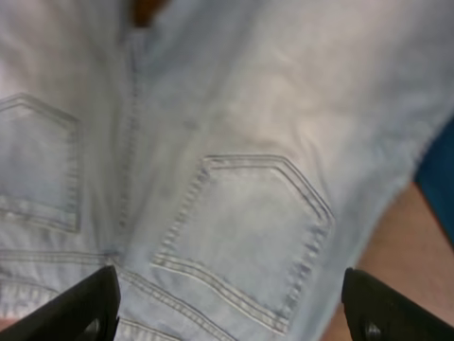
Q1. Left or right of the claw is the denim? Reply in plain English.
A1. Should be left.

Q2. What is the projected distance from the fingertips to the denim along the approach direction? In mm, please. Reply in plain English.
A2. 192 millimeters.

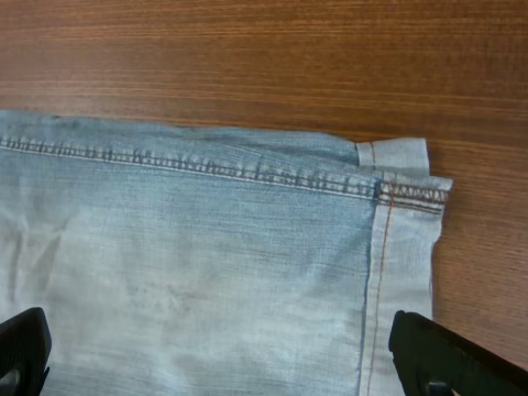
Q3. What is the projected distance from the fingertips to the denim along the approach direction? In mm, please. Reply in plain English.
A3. 121 millimeters.

